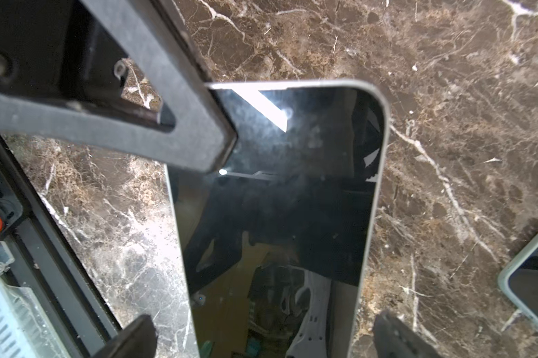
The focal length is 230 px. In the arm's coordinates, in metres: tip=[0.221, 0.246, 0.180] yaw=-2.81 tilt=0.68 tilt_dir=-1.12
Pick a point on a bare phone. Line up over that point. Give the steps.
Bare phone: at (278, 204)
Going straight down, the gripper lands at: (263, 324)
Gap right in the picture ≈ 0.008 m
Gap up in the picture ≈ 0.043 m
Picture right, in the arm's axes = (cos(yaw), sin(yaw)) = (cos(-2.81), sin(-2.81)) = (-0.946, -0.326)
Picture up, in the arm's axes = (-sin(yaw), cos(yaw)) = (0.326, -0.946)
Move = gap right * picture right + gap up * picture up = 0.008 * (-0.946, -0.326) + 0.043 * (0.326, -0.946) = (0.006, -0.043) m
New position = tip + move = (0.221, 0.246) + (0.006, -0.043) = (0.227, 0.203) m
Length of the move = sqrt(0.006^2 + (-0.043)^2) = 0.043 m
Already lined up (within 0.02 m)? 0.043 >= 0.02, so no
